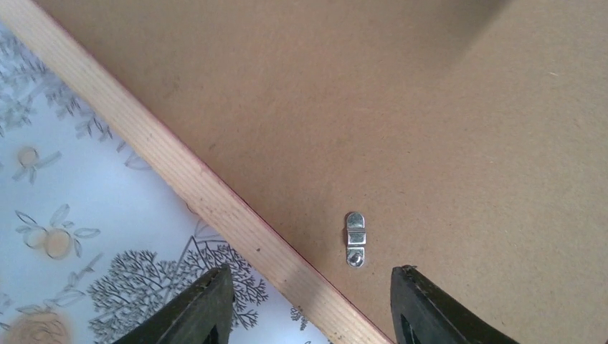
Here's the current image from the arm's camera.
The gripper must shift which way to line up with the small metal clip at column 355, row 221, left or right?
right

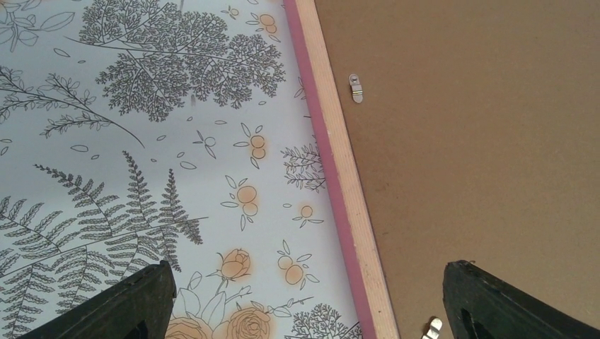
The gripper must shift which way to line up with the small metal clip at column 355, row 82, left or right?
right

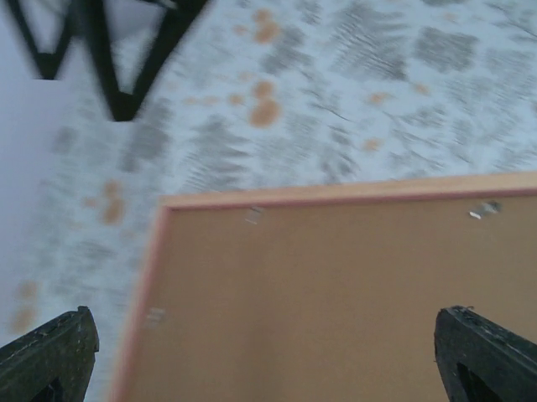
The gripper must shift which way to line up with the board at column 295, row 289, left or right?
right

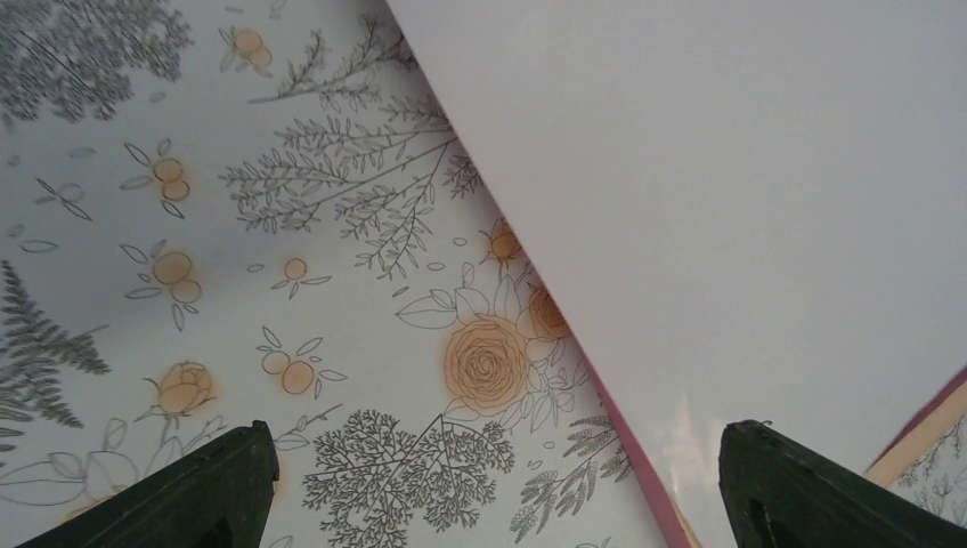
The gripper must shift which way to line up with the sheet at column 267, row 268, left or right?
left

